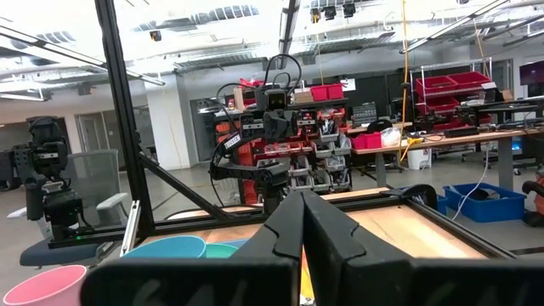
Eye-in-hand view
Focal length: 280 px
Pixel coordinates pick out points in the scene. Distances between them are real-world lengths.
Q1. Say how far the spot at pixel [337, 205] is from the spot at pixel [154, 47].
A1. about 4.67 meters

Q2. Of the spot at pixel [154, 47] and the spot at pixel [337, 205], is the latter farther from the camera?
A2. no

Q3. Range to the spot at pixel [170, 25]?
A3. about 3.84 meters

Q4. Tell me the distance from the viewpoint to the spot at pixel [104, 101].
A4. about 4.57 meters

Q5. Looking at this photo, what's the depth of the spot at pixel [348, 145]?
A5. about 2.34 meters

Q6. What's the camera depth reading for the spot at pixel [25, 78]?
A6. about 4.20 meters

Q7. I want to know how far the spot at pixel [178, 134] is from the camera.
A7. about 5.10 meters

